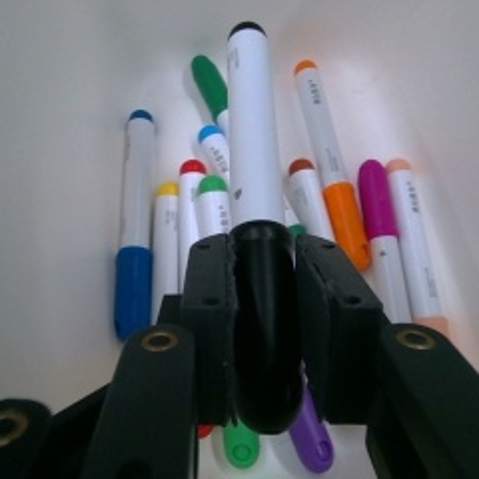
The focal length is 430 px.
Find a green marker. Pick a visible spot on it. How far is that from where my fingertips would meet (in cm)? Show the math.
Where the fingertips would meet: at (260, 272), depth: about 11.2 cm
Green marker: at (240, 438), depth: about 18.8 cm
Forward = object depth - fingertip depth = 18.8 - 11.2 = 7.6 cm
Right of the fingertips: about -0.3 cm
Down from the fingertips: about 7.8 cm
Total distance = sqrt(forward^2 + right^2 + down^2) = sqrt(7.6^2 + (-0.3)^2 + 7.8^2) = 10.9 cm
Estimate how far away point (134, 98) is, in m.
0.255
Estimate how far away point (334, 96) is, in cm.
26.6
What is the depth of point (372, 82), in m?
0.264
